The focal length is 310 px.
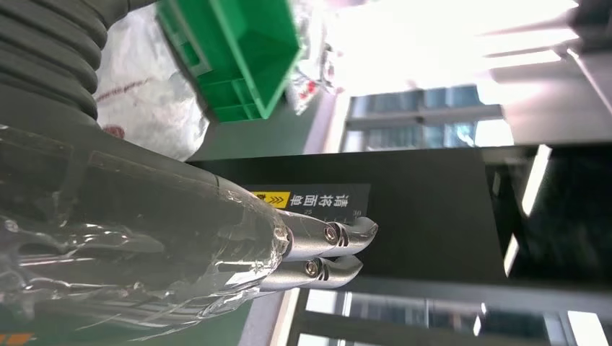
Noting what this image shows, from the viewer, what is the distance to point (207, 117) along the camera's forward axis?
538 mm

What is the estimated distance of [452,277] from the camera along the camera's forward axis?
0.235 m
